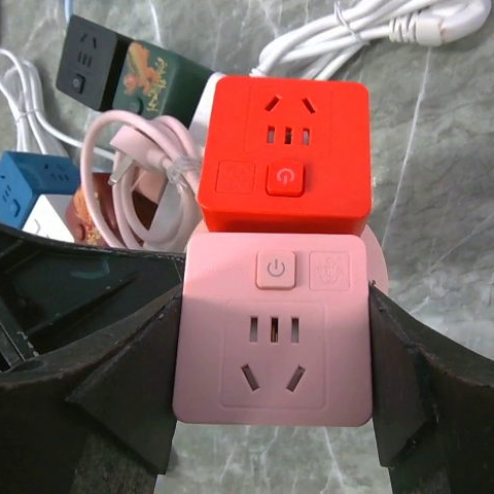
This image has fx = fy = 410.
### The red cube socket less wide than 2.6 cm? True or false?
False

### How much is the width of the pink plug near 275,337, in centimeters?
Roughly 5.8 cm

